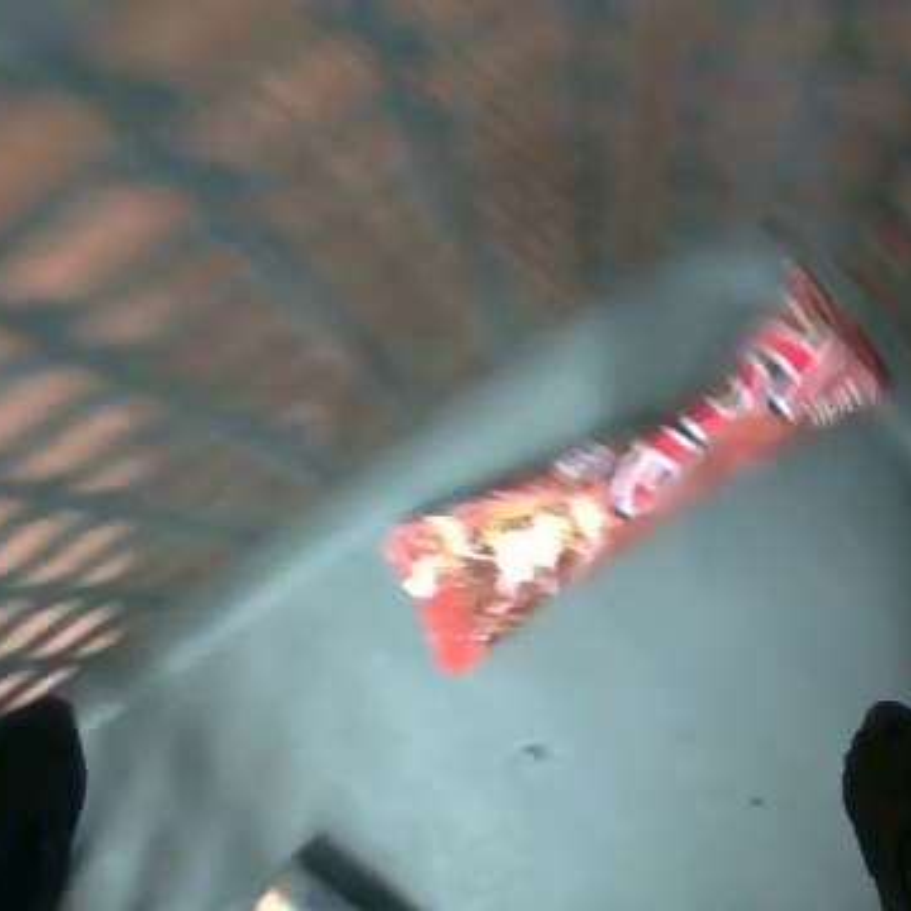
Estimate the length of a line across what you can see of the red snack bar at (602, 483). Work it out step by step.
True size ~ 18.2 cm
Endpoints: (418, 606), (848, 321)
Size in the image = sqrt((848 - 418)**2 + (606 - 321)**2) = 516 px
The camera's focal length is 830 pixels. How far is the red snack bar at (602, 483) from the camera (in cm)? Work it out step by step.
Distance = focal length * true size / size in the image = 830 * 18.2 / 516 = 29.3 cm
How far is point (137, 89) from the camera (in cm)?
12.2
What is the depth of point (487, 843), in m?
0.288
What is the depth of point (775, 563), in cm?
29.2
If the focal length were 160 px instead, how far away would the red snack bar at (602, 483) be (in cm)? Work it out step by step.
Distance = focal length * true size / size in the image = 160 * 18.2 / 516 = 5.6 cm
